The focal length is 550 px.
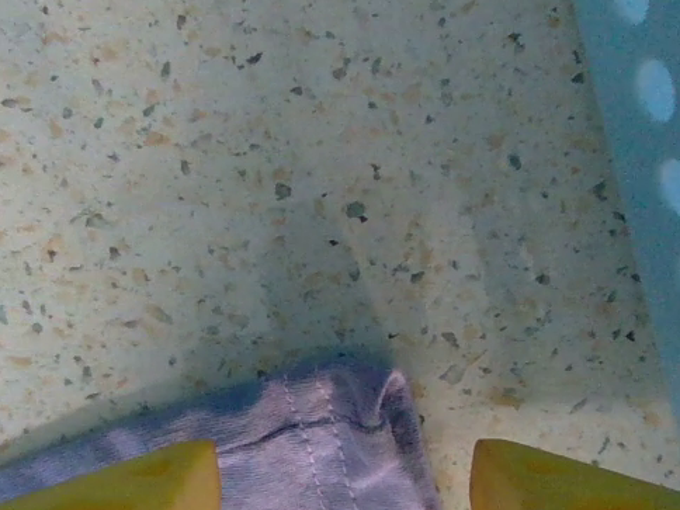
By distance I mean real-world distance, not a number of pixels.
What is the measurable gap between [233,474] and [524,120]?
0.088 meters

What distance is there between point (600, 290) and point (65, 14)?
115 mm

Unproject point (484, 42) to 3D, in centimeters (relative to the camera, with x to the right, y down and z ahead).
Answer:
(2.7, -4.0, 10.3)

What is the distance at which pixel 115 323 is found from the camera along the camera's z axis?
107 mm

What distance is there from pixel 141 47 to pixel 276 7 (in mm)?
27

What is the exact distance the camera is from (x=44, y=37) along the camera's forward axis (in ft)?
0.343

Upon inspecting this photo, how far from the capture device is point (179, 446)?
0.087 m

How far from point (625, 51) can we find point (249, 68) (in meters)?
0.064

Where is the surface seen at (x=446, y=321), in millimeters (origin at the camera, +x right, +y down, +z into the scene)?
(20, 13, 105)

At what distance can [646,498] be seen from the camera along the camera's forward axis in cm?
6.9

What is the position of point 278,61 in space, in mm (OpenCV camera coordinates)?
(-12, -36, 104)

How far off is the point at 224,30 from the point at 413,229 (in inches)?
2.04

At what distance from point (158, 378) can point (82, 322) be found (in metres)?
0.019

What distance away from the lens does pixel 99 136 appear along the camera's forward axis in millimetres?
105

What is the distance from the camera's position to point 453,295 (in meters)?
0.105

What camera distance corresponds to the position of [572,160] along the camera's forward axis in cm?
10.3

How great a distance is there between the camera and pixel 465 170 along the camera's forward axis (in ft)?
0.341

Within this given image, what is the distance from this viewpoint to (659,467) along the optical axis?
0.106 metres
